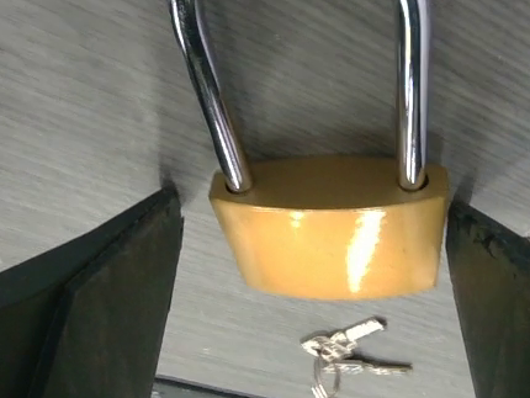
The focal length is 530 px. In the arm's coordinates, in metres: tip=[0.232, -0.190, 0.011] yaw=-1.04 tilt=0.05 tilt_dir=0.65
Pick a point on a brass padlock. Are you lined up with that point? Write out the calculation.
Brass padlock: at (330, 218)
Spot straight below the gripper: (314, 214)
Gap right in the picture: about 0.004 m
Gap up in the picture: about 0.022 m
Picture right, in the arm's axes = (cos(yaw), sin(yaw)) = (cos(-1.04), sin(-1.04)) = (0.506, -0.862)
Picture up, in the arm's axes = (-sin(yaw), cos(yaw)) = (0.862, 0.506)
Move = gap right * picture right + gap up * picture up = 0.004 * (0.506, -0.862) + 0.022 * (0.862, 0.506) = (0.021, 0.008) m
Target = tip + move = (0.232, -0.190) + (0.021, 0.008) = (0.253, -0.182) m
Length of the move = sqrt(0.021^2 + 0.008^2) = 0.022 m
Lined up (within 0.02 m)? 0.022 >= 0.02, so no
